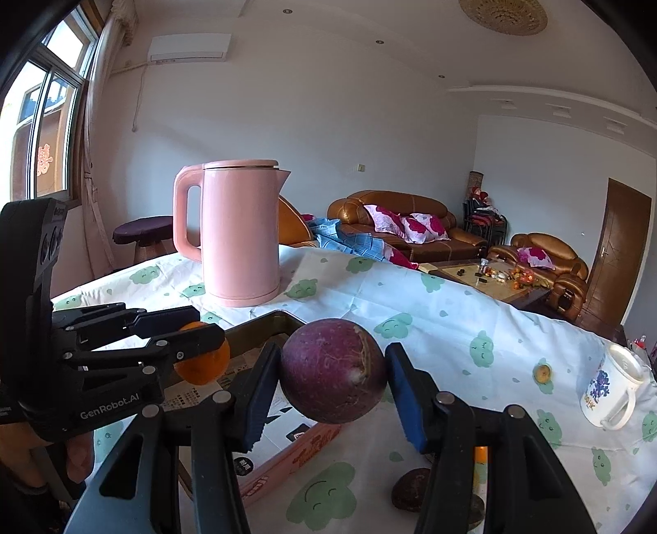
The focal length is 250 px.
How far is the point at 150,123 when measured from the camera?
1493 mm

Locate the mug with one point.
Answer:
[611,386]

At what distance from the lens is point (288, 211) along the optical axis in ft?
4.572

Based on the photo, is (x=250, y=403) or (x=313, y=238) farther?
(x=313, y=238)

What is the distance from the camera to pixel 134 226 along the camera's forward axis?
1.514 metres

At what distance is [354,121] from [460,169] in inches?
88.86

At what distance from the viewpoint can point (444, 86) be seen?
2805 millimetres

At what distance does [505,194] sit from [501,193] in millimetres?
86

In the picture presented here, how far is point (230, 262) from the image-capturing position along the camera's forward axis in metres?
0.363

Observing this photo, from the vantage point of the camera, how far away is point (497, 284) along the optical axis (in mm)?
1531

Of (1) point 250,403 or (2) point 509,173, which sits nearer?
(1) point 250,403

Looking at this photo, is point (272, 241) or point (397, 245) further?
point (397, 245)

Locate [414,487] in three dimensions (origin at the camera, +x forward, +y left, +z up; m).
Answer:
(0.133, -0.062, -0.152)

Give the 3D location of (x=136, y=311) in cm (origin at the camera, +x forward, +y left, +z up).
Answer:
(14.5, 14.4, -2.1)

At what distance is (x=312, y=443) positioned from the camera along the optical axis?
0.164 meters

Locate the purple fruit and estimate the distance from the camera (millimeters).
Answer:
(334, 369), 93 millimeters

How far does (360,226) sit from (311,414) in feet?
7.939

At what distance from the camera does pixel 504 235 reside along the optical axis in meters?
3.466

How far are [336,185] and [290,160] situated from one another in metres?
0.624
